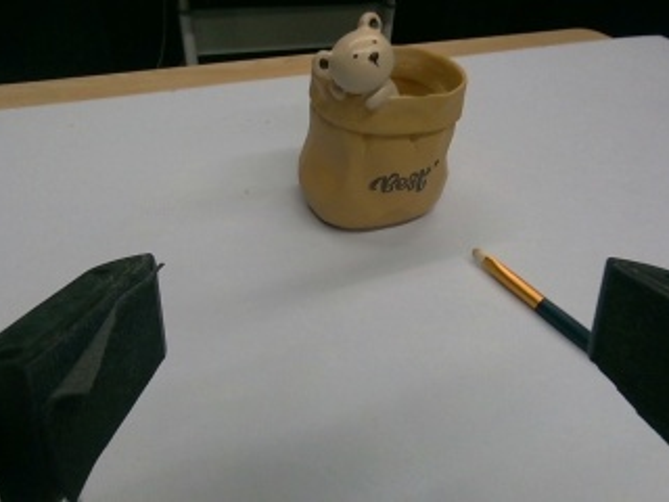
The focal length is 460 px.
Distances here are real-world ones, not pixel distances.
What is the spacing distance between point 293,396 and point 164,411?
4.8cm

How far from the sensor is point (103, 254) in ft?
0.74

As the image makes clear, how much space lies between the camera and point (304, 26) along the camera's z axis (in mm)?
1664

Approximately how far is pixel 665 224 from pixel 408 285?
0.18 m

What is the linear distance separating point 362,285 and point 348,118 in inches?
3.13

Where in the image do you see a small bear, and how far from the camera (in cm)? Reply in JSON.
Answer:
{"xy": [358, 65], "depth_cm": 18.7}

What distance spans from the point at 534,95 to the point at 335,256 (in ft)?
0.95

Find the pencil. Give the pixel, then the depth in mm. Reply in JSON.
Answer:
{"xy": [529, 295], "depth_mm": 220}

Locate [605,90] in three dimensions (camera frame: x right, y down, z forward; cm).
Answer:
(25.6, -15.1, 42.7)

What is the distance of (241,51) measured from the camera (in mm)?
1632

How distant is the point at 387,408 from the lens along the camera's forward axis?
0.17m

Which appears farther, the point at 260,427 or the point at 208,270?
the point at 208,270

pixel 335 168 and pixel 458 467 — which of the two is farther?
pixel 335 168

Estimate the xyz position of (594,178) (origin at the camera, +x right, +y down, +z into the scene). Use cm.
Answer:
(17.9, -5.0, 31.2)

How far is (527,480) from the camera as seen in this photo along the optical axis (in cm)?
15.9

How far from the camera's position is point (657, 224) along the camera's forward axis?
0.909 ft

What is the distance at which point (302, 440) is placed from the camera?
6.44 inches

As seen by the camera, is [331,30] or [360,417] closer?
[360,417]

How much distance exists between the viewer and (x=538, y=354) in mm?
200
